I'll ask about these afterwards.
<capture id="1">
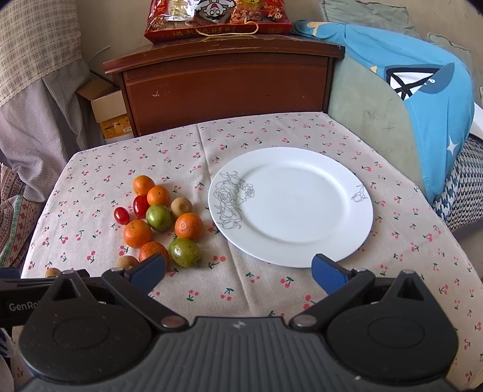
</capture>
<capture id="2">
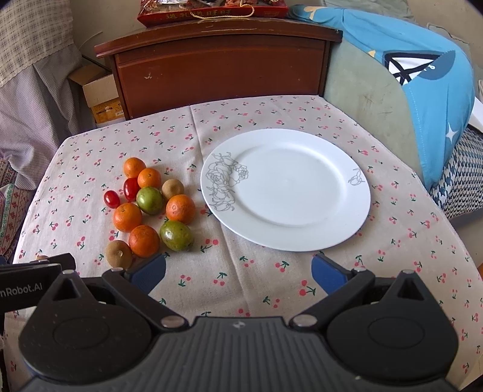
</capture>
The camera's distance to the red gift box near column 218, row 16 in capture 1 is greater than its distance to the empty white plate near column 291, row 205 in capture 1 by 0.169 m.
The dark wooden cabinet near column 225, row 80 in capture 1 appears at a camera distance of 0.401 m.
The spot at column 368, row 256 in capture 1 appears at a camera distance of 0.212 m.
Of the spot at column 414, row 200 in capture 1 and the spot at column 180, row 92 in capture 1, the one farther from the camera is the spot at column 180, row 92 in capture 1.
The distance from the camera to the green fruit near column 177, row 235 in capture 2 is 0.197 m.
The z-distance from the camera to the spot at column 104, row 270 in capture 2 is 0.193 m.
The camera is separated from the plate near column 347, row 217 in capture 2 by 0.221 m.
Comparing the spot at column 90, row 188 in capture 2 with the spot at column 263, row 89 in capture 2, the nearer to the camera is the spot at column 90, row 188 in capture 2.
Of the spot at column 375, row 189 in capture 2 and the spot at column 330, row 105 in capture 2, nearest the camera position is the spot at column 375, row 189 in capture 2.
